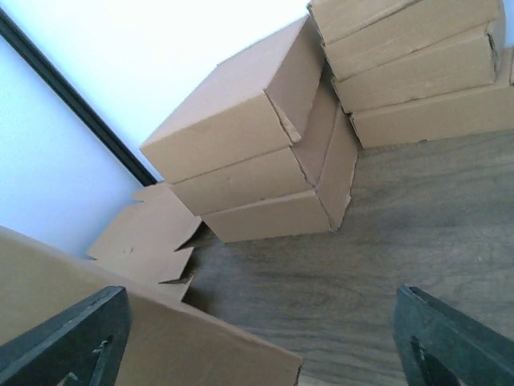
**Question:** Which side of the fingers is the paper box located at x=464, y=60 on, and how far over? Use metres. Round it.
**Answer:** right by 0.22m

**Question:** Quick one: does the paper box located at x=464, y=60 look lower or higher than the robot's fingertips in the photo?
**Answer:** higher

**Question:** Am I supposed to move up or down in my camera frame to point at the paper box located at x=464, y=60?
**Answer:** up

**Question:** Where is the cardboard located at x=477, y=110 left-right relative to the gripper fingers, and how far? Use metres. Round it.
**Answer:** right by 0.25m

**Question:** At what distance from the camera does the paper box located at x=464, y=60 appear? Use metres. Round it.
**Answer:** about 0.34m

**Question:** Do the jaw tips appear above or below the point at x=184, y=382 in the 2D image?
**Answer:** above

